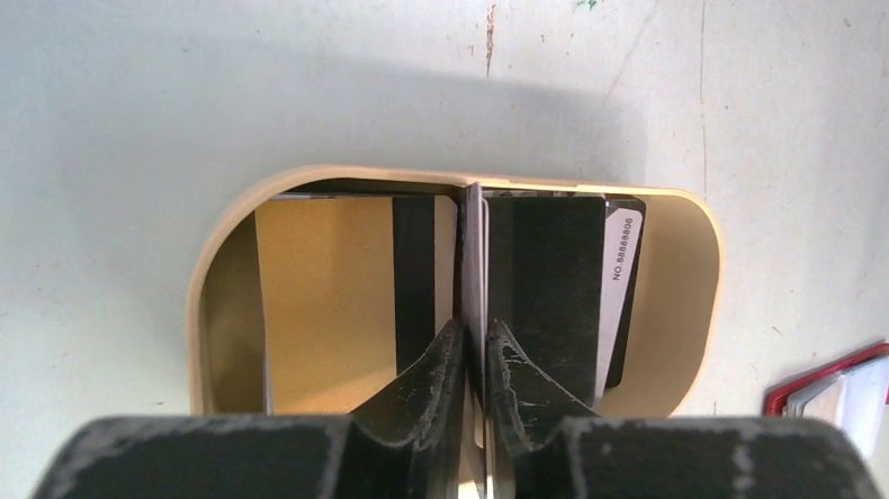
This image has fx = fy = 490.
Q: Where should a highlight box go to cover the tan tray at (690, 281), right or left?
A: Right
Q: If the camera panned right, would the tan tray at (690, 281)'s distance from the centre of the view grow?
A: No
